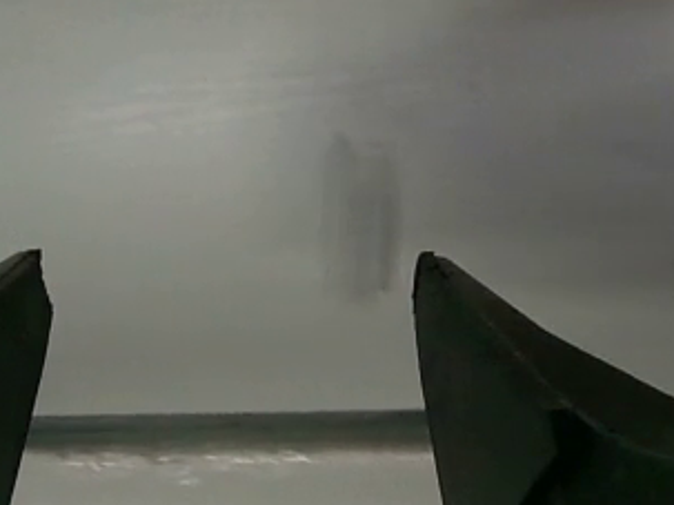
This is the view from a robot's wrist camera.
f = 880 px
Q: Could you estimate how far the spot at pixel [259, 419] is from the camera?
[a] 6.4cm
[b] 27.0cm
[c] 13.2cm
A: b
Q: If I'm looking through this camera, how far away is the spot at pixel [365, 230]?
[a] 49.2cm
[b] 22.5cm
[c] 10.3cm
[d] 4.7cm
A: b
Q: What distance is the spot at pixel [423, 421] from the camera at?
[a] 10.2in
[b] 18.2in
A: a
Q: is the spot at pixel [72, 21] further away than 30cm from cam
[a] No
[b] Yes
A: a
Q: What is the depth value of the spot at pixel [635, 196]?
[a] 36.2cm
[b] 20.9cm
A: b
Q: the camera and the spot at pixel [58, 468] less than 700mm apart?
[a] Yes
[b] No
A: a
